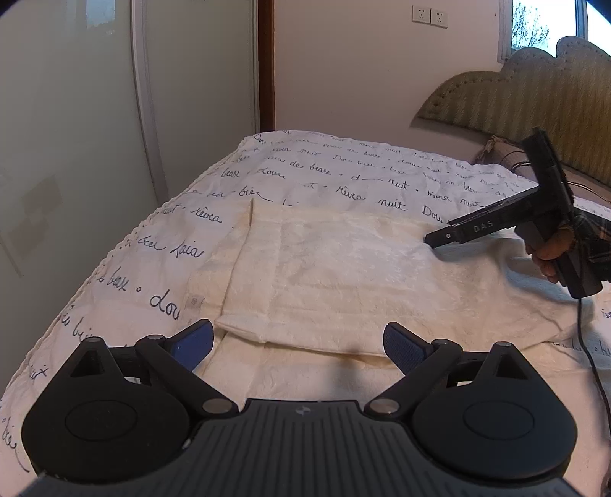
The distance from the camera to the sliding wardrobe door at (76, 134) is 17.0 inches.
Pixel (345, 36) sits 42.0 inches from the camera.
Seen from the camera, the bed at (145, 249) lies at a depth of 10.9 inches.
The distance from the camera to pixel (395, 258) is 11.3 inches.
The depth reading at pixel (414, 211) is 14.5 inches.
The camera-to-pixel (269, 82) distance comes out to 49.6 inches.
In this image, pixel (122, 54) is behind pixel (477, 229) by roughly 8.2 inches.
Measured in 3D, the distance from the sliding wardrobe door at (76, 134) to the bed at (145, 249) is 17.1 inches.
